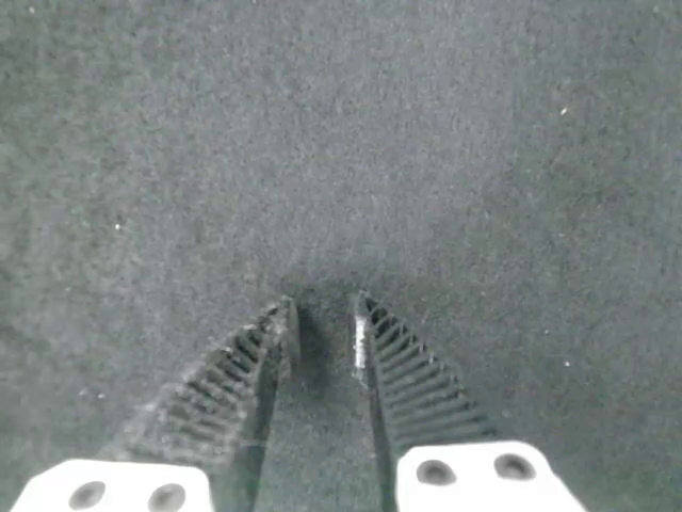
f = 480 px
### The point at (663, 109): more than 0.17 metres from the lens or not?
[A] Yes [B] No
B

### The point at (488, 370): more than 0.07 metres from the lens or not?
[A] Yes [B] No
A

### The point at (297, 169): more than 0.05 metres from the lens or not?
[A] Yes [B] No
A

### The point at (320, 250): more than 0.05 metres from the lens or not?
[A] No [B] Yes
B

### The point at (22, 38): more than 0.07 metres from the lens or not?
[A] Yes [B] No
A

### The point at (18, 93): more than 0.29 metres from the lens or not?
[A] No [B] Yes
A

